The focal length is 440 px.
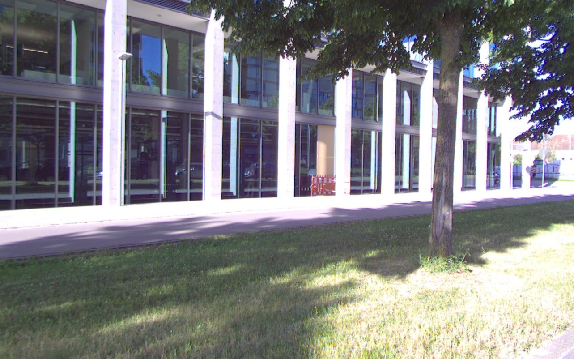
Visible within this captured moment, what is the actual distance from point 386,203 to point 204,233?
983cm

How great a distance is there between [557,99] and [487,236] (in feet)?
21.6

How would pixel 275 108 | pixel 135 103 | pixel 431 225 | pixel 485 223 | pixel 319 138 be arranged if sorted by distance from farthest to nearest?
1. pixel 319 138
2. pixel 275 108
3. pixel 135 103
4. pixel 485 223
5. pixel 431 225

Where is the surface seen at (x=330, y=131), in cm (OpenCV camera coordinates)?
(226, -244, 2340)

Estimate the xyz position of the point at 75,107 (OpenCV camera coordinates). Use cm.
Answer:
(-790, -258, 1622)

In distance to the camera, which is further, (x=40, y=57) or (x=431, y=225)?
(x=40, y=57)

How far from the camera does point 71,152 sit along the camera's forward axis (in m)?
16.6

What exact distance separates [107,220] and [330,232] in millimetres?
5431

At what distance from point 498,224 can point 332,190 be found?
476 inches

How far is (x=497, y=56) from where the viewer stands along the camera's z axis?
45.1 ft

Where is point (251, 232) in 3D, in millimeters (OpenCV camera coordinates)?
(-792, 1115, 9767)

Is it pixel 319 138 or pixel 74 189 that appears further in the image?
pixel 319 138

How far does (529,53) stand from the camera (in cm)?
1413

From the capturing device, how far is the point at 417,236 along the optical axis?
9.44 m

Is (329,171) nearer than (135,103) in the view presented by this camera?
No

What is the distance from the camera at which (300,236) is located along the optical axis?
926 cm

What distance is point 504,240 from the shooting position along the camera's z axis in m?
9.00

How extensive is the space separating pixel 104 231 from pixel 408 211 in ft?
32.0

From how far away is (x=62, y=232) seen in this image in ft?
29.1

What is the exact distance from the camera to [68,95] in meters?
14.5

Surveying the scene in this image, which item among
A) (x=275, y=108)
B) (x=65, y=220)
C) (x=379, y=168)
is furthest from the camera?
(x=379, y=168)

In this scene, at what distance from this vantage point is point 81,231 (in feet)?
29.8

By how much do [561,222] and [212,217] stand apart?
9.33 meters
